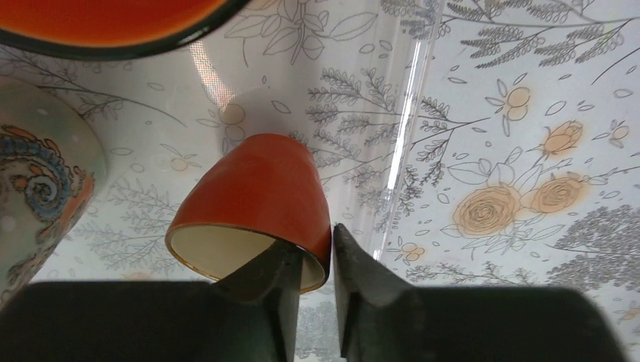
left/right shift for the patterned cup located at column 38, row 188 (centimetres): 10.5 left
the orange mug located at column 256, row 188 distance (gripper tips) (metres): 0.042
